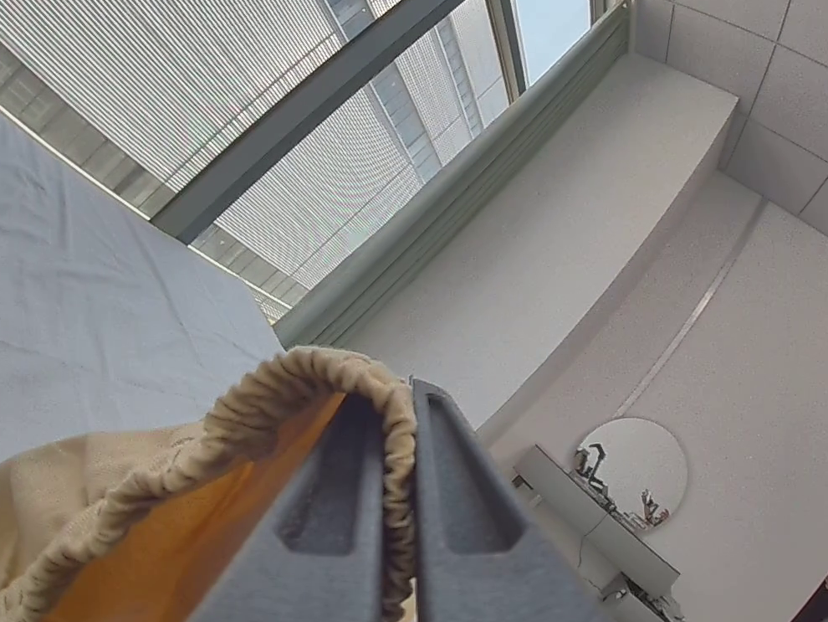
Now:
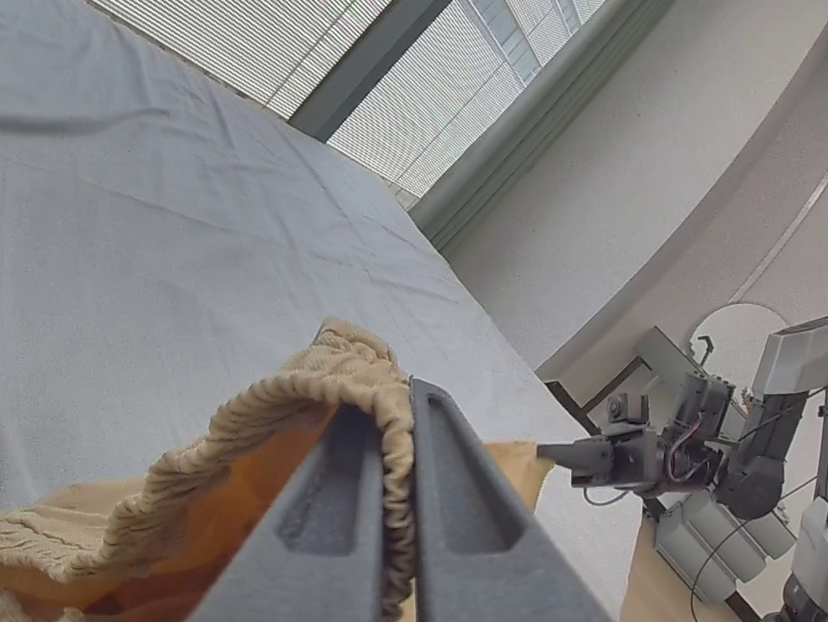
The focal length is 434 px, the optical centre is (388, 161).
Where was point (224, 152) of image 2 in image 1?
[52, 255]
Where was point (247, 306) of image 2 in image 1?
[27, 441]
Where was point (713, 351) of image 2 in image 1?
[605, 458]
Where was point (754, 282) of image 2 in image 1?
[639, 396]
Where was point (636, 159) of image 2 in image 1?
[517, 277]
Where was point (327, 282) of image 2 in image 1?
[138, 414]
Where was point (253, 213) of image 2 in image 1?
[65, 329]
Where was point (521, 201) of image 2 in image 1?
[398, 315]
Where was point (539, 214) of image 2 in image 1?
[416, 329]
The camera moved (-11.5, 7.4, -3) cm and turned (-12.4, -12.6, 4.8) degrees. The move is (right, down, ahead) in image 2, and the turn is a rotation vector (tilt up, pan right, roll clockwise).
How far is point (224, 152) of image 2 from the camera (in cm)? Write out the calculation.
Match in image 1: (52, 255)
Lens distortion: too large to triangulate
Estimated depth ≈ 82.8 cm
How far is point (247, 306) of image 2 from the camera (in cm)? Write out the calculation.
Match in image 1: (27, 441)
Lens distortion: too large to triangulate
Estimated depth ≈ 51.4 cm
